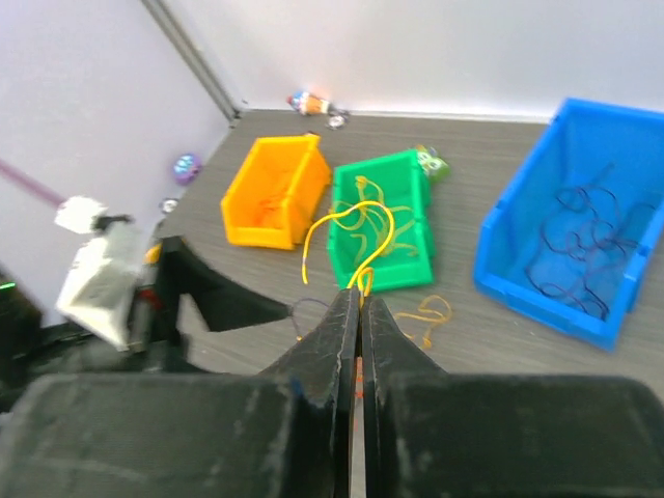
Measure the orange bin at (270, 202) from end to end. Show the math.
Physical size ≈ 19.4 cm
Edges: (249, 245), (305, 135)
Apparent size = sqrt((305 - 249)^2 + (245 - 135)^2) = 123 px
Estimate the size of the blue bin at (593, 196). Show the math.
Physical size ≈ 25.1 cm
Edges: (531, 318), (636, 110)
Apparent size = sqrt((636 - 531)^2 + (318 - 110)^2) = 233 px
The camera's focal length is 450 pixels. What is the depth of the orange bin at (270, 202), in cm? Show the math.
Distance = focal length * physical size / apparent size = 450 * 19.4 / 123 = 71.0 cm
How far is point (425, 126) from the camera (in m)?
0.75
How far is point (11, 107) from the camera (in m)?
0.67
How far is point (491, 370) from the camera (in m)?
0.49
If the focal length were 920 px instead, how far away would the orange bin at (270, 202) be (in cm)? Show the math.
Distance = focal length * physical size / apparent size = 920 * 19.4 / 123 = 145.1 cm
